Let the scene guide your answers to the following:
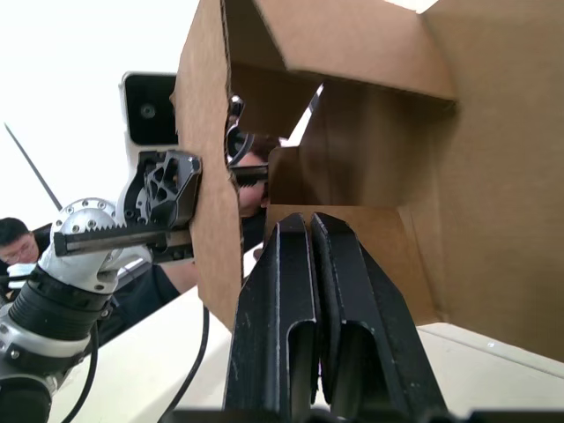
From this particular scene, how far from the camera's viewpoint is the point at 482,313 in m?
0.098

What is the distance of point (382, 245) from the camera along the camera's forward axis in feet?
0.386

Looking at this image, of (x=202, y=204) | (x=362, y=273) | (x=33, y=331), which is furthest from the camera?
(x=33, y=331)

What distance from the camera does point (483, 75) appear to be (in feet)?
0.305

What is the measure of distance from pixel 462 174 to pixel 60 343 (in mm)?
282

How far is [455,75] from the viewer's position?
0.102 m

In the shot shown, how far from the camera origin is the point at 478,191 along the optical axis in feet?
0.313

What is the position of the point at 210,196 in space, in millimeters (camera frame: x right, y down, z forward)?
(-22, -4, 113)

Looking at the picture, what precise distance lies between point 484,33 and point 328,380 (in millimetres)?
99

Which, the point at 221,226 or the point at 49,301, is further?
the point at 49,301

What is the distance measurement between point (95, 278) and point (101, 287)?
0.011 meters

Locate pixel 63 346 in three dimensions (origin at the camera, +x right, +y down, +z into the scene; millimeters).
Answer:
(-157, 102, 250)

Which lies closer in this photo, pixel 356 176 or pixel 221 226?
pixel 221 226

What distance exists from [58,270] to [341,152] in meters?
0.214

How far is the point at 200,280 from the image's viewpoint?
0.149 meters

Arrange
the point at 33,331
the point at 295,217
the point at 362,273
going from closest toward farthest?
the point at 362,273, the point at 295,217, the point at 33,331

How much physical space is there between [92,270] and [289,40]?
0.757ft

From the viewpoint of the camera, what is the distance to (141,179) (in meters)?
0.197

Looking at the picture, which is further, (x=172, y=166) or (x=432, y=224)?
(x=172, y=166)

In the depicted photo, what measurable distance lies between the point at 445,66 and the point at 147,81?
0.505 feet

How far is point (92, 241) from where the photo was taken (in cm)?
16.7

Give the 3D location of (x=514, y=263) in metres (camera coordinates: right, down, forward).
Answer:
(0.063, 0.014, 0.089)

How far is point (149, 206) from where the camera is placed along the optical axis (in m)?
0.179
